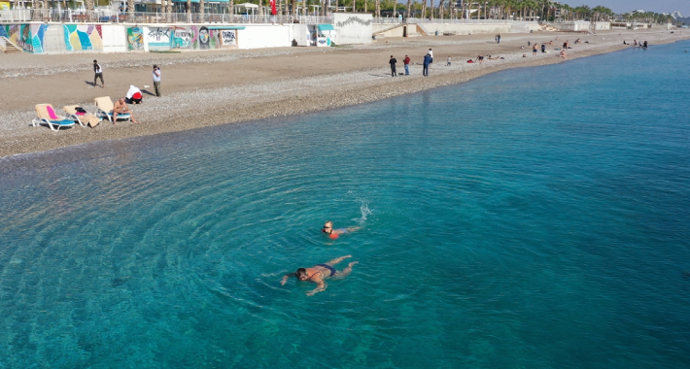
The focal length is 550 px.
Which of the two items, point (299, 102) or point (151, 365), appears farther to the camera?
point (299, 102)

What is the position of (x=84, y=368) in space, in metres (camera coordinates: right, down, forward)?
(-4.24, 3.00, 8.95)

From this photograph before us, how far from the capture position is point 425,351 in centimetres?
928

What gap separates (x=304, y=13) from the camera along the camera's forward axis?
6031 centimetres

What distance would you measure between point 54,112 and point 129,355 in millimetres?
18961

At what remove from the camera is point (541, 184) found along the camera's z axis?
687 inches

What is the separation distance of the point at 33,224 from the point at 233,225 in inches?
204

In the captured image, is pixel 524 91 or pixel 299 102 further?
pixel 524 91

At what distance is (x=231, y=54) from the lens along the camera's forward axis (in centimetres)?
4506

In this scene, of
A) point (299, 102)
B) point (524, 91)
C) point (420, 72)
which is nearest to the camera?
point (299, 102)

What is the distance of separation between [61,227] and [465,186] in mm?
11424

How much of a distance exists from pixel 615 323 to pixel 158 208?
11467 mm

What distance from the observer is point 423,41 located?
7200cm

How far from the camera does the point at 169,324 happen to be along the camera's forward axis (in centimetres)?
1011

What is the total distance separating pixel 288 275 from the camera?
11.5 metres

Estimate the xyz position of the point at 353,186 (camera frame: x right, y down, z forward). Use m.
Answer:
(0.25, 0.07, 16.84)

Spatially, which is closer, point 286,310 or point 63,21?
point 286,310

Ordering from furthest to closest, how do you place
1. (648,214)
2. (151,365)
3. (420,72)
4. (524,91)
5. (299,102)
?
(420,72) → (524,91) → (299,102) → (648,214) → (151,365)

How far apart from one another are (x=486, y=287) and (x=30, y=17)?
40.3 m

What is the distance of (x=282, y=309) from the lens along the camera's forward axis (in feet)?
34.5

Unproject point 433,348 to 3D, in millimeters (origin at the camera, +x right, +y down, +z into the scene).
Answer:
(1512, 2785, 9359)

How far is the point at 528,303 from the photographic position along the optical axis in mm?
10633

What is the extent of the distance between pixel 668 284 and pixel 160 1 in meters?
60.2
